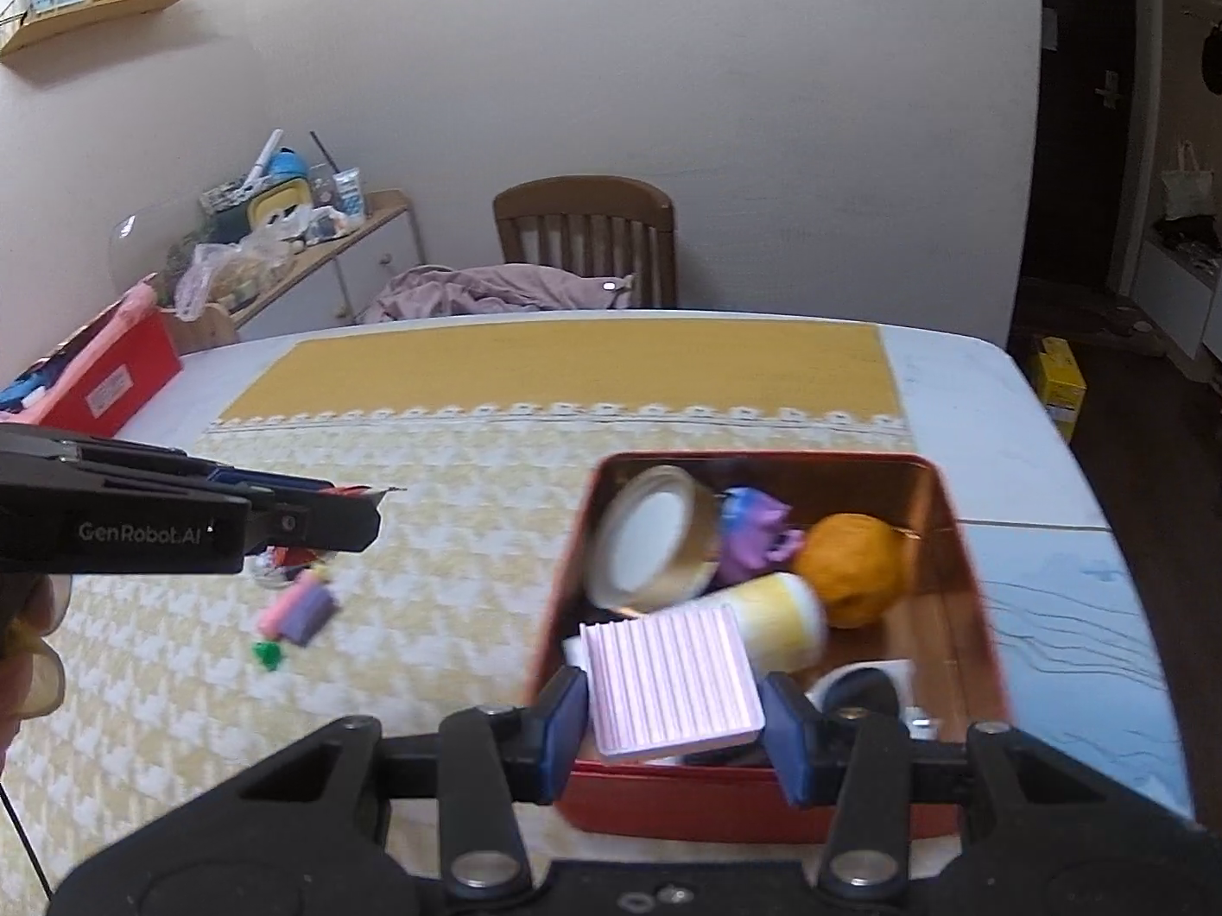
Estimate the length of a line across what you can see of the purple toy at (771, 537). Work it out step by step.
Physical size ≈ 4.1 cm
Endpoints: (720, 535), (803, 539)
Size in the image = √((803 - 720)² + (539 - 535)²) = 83 px
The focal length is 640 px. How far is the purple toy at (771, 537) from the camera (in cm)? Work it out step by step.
Depth = focal length · physical size / size in the image = 640 · 4.1 / 83 = 31.6 cm
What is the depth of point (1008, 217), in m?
1.046
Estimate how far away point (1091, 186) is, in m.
2.101
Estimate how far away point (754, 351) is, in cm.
53.9
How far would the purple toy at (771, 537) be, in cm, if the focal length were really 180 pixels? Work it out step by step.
Depth = focal length · physical size / size in the image = 180 · 4.1 / 83 = 8.9 cm
